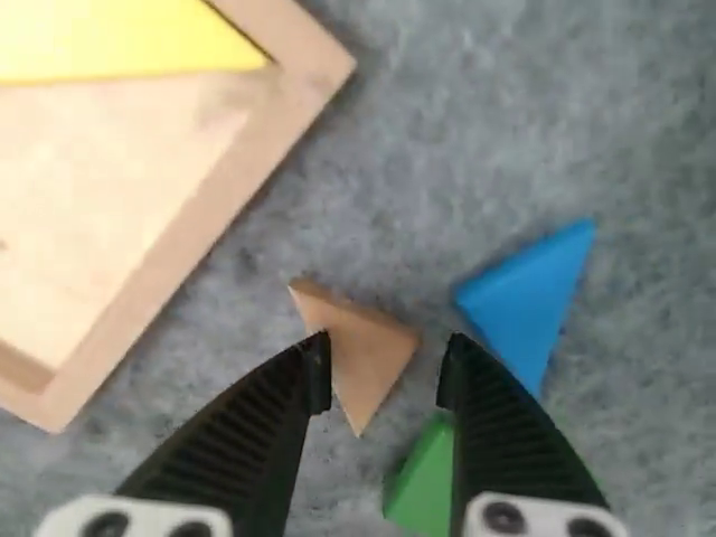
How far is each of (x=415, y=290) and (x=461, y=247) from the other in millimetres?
15

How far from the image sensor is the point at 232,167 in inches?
4.08

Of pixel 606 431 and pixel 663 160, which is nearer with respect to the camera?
pixel 663 160

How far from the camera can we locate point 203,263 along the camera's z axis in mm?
122

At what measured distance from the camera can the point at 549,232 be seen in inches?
4.66

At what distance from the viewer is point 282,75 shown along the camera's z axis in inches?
3.80

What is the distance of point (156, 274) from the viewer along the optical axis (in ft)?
0.373

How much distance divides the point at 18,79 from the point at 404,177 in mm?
78

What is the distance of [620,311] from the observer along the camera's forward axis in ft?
0.418

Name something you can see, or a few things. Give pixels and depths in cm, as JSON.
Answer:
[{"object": "tan triangle", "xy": [360, 356], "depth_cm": 12.6}]

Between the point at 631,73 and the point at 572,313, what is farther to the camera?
the point at 572,313

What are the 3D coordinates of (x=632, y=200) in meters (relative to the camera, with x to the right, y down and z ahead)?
(0.063, -0.014, 0.115)

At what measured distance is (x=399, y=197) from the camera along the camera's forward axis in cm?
11.5

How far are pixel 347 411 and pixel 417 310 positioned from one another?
3.3 centimetres

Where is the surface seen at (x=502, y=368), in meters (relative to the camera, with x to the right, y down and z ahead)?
(0.033, 0.023, 0.110)

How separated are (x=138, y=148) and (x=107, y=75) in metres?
0.016

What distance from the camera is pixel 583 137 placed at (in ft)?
0.358
